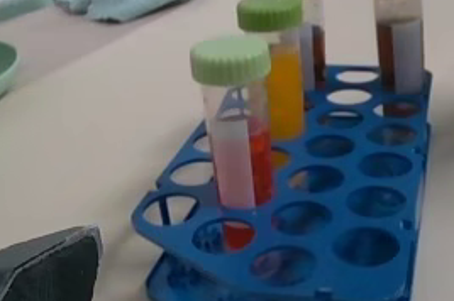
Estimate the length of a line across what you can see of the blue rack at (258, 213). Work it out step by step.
True size: about 13.0 cm
Endpoints: (143, 199), (417, 233)
Size in the image = sqrt((417 - 143)^2 + (233 - 199)^2) = 276 px
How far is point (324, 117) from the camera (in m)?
0.394
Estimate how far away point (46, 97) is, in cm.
57.2
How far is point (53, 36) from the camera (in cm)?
72.6
